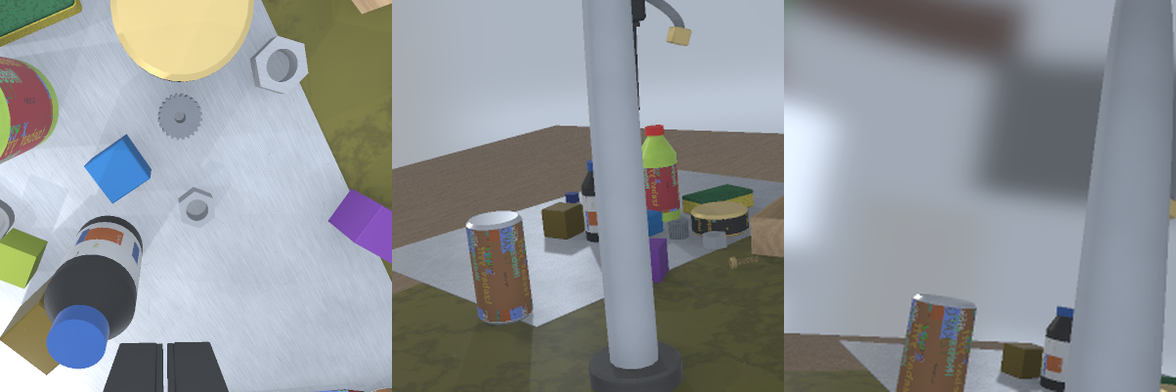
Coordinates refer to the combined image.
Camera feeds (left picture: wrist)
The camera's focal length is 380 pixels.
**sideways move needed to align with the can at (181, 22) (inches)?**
0.5 in right

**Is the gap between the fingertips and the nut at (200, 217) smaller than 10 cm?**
nope

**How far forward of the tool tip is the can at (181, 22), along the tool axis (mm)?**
roughly 163 mm

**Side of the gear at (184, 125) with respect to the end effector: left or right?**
right

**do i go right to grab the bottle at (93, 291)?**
nope

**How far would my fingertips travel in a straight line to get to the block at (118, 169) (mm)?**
roughly 169 mm

